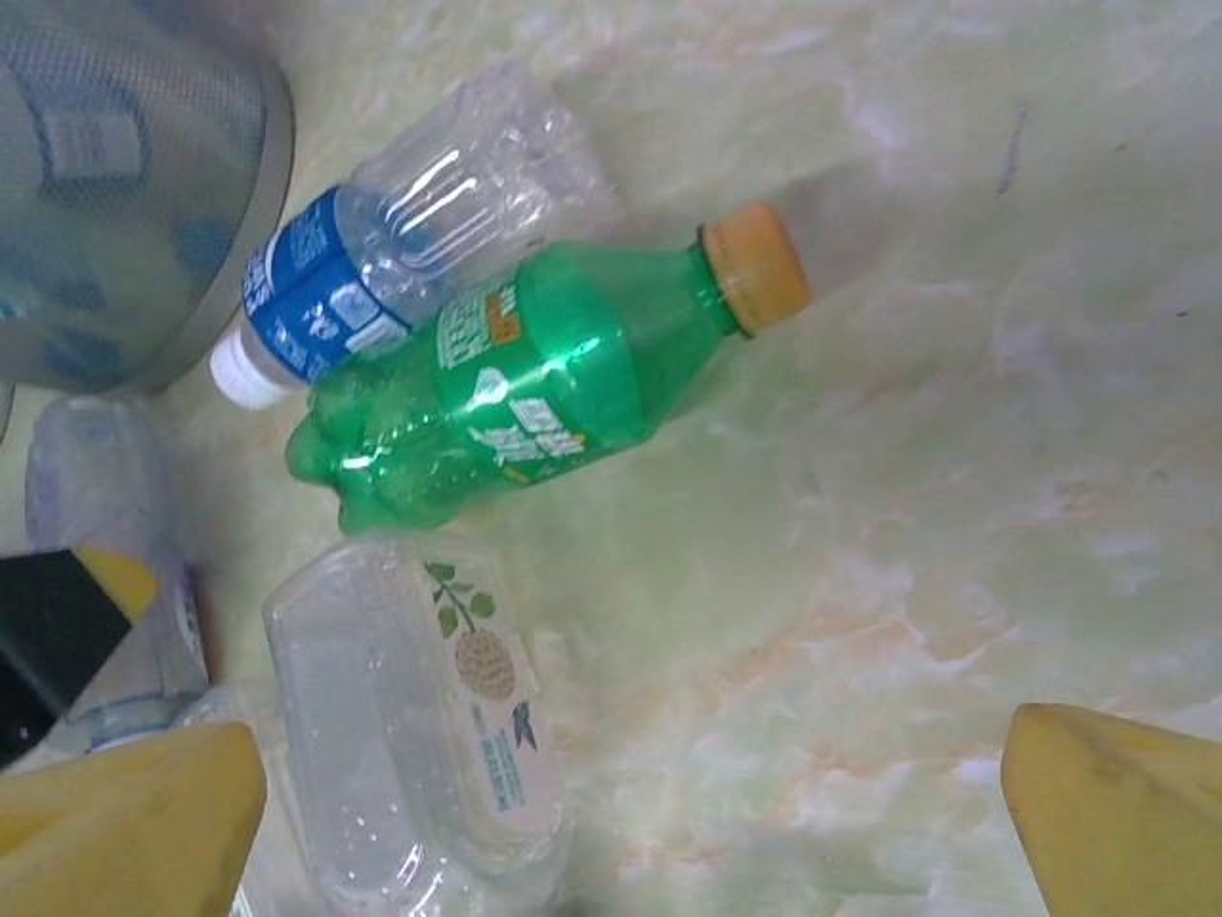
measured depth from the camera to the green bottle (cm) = 19
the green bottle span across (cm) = 5
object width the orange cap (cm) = 2
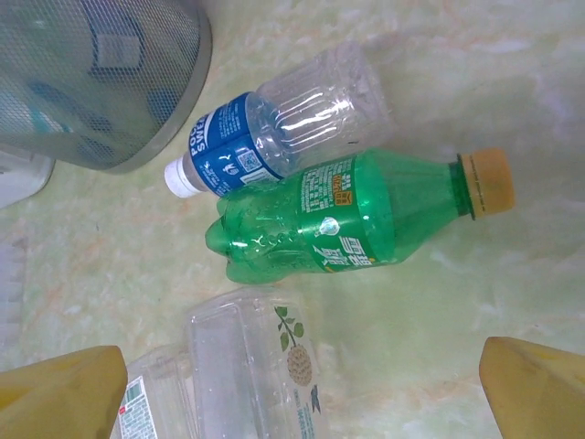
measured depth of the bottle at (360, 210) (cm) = 16
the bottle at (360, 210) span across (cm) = 5
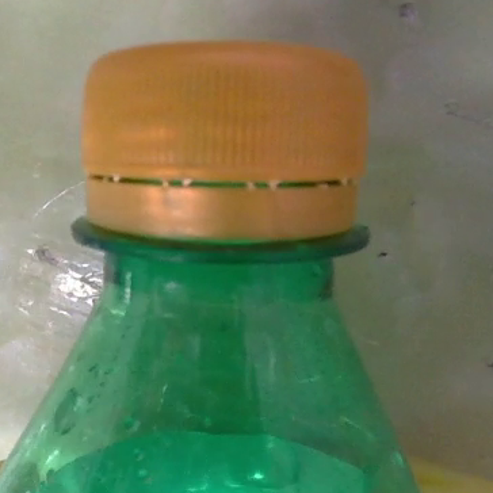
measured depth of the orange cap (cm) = 6
